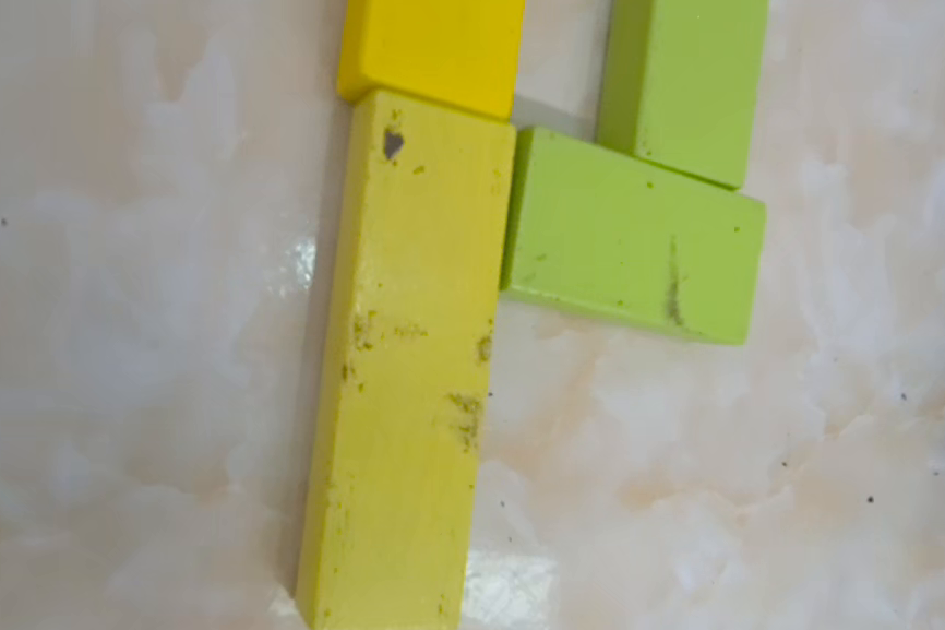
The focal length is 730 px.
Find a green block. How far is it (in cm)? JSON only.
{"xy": [634, 246], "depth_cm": 14.6}
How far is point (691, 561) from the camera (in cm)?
17.5
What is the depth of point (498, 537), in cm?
15.5
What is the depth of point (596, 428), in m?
0.163
